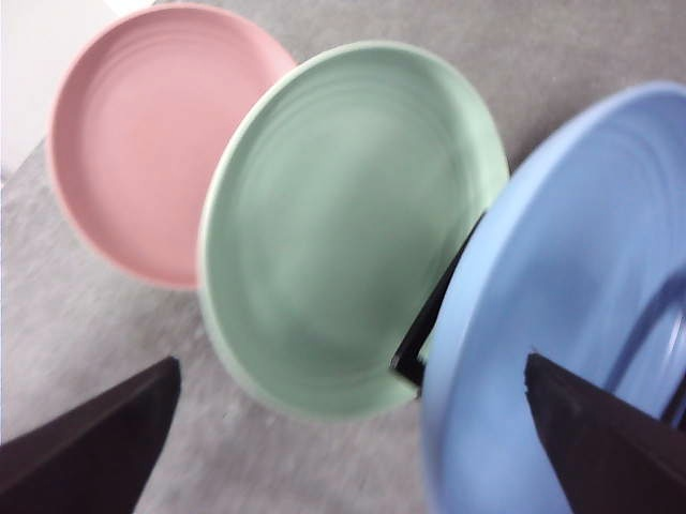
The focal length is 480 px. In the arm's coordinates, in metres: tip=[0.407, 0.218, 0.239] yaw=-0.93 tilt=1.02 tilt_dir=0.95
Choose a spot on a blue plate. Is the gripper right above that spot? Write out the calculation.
Blue plate: pixel (570, 273)
Going straight down, the gripper lands at: (509, 483)
Offset right in the image ≈ 0.057 m
Offset up in the image ≈ 0.058 m
Image right, in the arm's axes = (cos(yaw), sin(yaw)) = (cos(-0.93), sin(-0.93)) = (0.598, -0.802)
Image up, in the arm's axes = (-sin(yaw), cos(yaw)) = (0.802, 0.598)
Move = offset right × image right + offset up × image up = 0.057 × (0.598, -0.802) + 0.058 × (0.802, 0.598) = (0.081, -0.011) m
Target = tip + move = (0.407, 0.218) + (0.081, -0.011) = (0.488, 0.207) m
Distance to move = √(0.081² + (-0.011)²) = 0.082 m
Lined up (within 0.02 m)? 0.082 ≥ 0.02, so no
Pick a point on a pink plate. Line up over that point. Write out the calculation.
Pink plate: pixel (153, 99)
Going straight down, the gripper lands at: (509, 483)
Offset right in the image ≈ -0.174 m
Offset up in the image ≈ 0.237 m
Image right, in the arm's axes = (cos(yaw), sin(yaw)) = (cos(-0.93), sin(-0.93)) = (0.598, -0.802)
Image up, in the arm's axes = (-sin(yaw), cos(yaw)) = (0.802, 0.598)
Move = offset right × image right + offset up × image up = -0.174 × (0.598, -0.802) + 0.237 × (0.802, 0.598) = (0.086, 0.281) m
Target = tip + move = (0.407, 0.218) + (0.086, 0.281) = (0.493, 0.499) m
Distance to move = √(0.086² + 0.281²) = 0.294 m
Lined up before moving (within 0.02 m)? 0.294 ≥ 0.02, so no
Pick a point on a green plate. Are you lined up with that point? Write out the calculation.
Green plate: pixel (354, 181)
Going straight down, the gripper lands at: (509, 483)
Offset right in the image ≈ -0.035 m
Offset up in the image ≈ 0.136 m
Image right, in the arm's axes = (cos(yaw), sin(yaw)) = (cos(-0.93), sin(-0.93)) = (0.598, -0.802)
Image up, in the arm's axes = (-sin(yaw), cos(yaw)) = (0.802, 0.598)
Move = offset right × image right + offset up × image up = -0.035 × (0.598, -0.802) + 0.136 × (0.802, 0.598) = (0.088, 0.109) m
Target = tip + move = (0.407, 0.218) + (0.088, 0.109) = (0.495, 0.327) m
Distance to move = √(0.088² + 0.109²) = 0.140 m
Lined up (within 0.02 m)? 0.140 ≥ 0.02, so no
